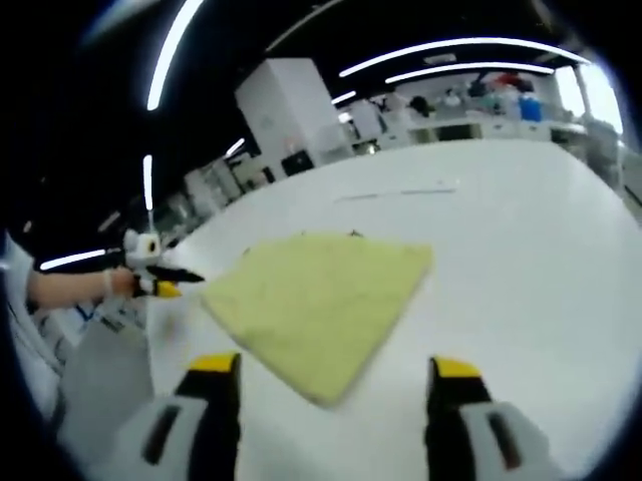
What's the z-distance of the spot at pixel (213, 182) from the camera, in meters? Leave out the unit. 4.776
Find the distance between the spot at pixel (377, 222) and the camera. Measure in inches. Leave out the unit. 13.4
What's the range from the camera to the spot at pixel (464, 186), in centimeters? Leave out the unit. 33.1
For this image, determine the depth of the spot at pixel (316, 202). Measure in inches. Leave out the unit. 22.8
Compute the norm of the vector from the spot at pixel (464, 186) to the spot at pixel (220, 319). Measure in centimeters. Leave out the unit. 48.9
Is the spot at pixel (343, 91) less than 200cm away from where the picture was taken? No.
